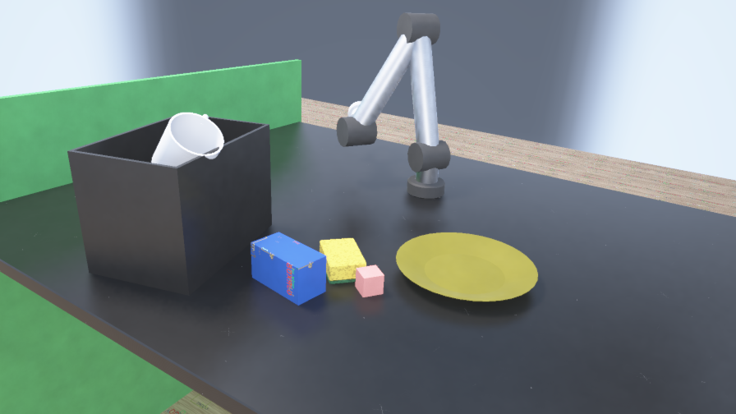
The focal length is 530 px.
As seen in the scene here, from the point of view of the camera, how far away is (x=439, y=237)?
3.499 ft

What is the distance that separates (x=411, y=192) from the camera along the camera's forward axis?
1.32 metres

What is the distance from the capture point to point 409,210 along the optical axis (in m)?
1.24

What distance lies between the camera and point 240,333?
0.78 metres

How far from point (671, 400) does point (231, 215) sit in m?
0.74

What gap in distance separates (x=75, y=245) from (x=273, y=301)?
17.18 inches

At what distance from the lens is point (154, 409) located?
1720 mm

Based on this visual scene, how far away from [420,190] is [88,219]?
0.74 meters

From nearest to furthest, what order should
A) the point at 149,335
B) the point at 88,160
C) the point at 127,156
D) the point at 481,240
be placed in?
the point at 149,335, the point at 88,160, the point at 127,156, the point at 481,240

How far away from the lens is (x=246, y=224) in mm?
1020

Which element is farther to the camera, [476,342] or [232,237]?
[232,237]

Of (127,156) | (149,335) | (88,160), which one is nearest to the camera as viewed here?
(149,335)

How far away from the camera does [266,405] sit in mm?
650

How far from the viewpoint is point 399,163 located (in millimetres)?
1566

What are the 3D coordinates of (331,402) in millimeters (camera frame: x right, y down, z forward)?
(-46, 245, 660)

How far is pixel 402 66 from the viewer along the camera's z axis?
1.27 meters

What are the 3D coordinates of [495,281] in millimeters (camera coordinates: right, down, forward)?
(230, 134, 948)

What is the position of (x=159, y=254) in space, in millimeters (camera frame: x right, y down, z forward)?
(-336, 76, 851)

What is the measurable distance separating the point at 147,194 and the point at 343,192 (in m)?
0.58

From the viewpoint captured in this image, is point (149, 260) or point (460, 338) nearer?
point (460, 338)

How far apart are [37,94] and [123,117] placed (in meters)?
0.22

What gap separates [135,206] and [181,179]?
10.0cm

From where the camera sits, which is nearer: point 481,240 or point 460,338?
point 460,338
